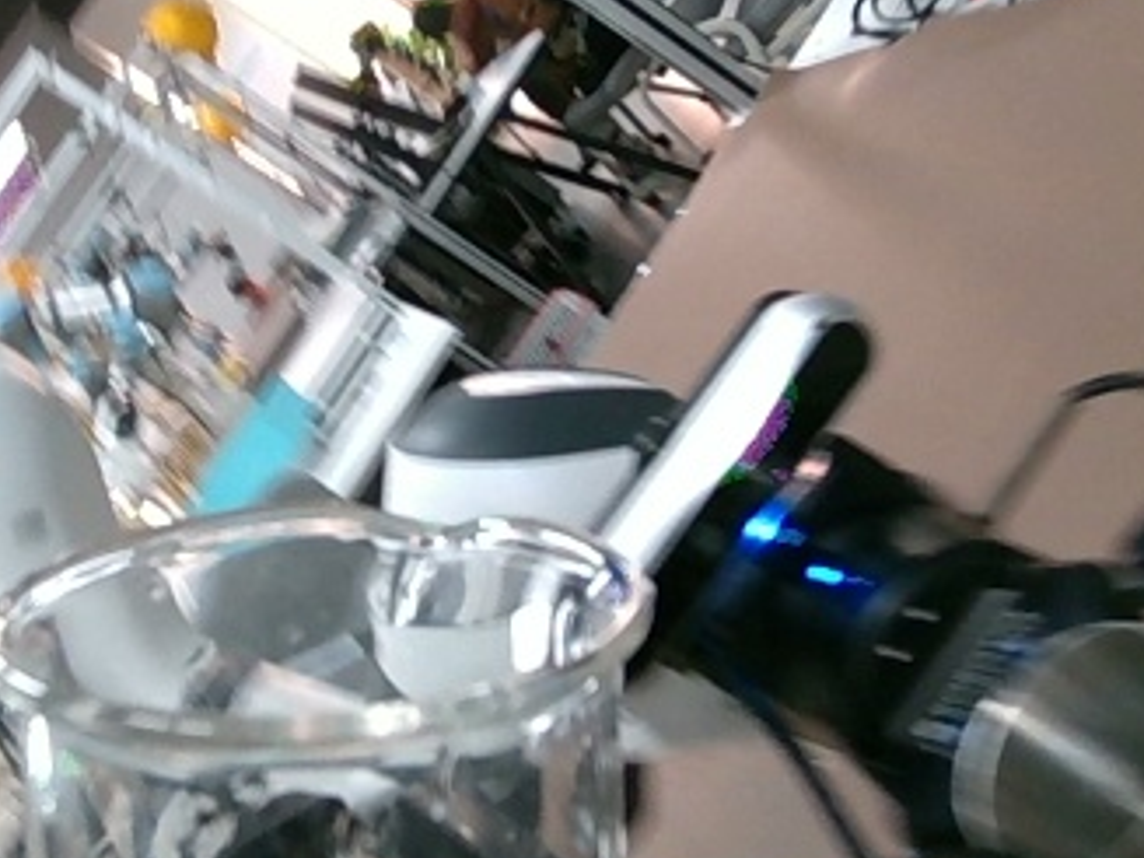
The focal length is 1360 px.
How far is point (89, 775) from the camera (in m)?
0.095
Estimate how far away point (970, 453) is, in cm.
69.2
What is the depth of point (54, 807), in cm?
9.8
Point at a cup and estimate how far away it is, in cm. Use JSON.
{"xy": [320, 733], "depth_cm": 9.2}
